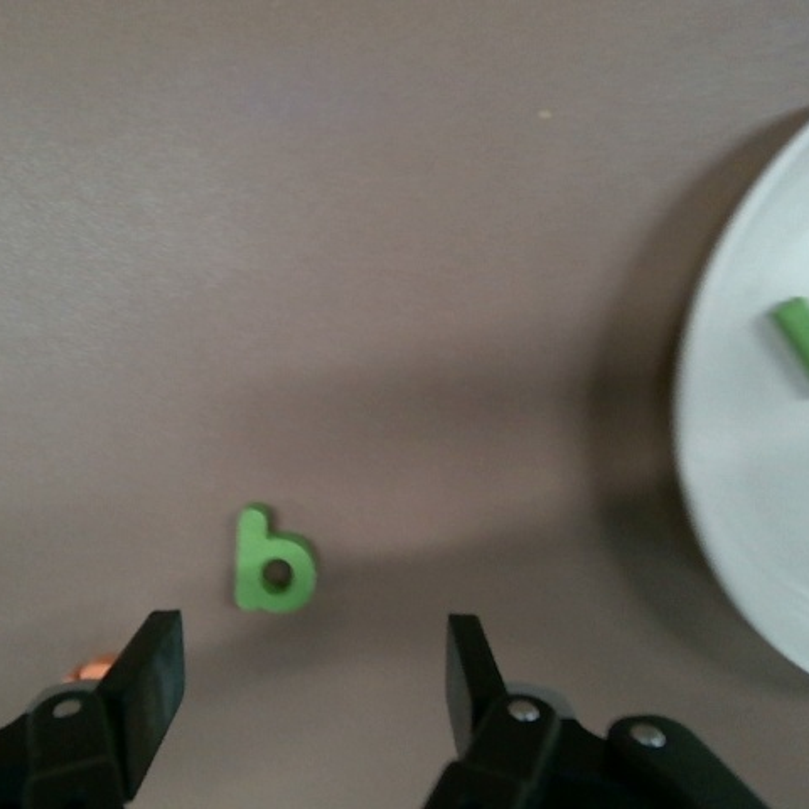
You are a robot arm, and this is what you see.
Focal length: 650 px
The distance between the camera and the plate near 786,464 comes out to 20.4 cm.
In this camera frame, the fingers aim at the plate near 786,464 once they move up.
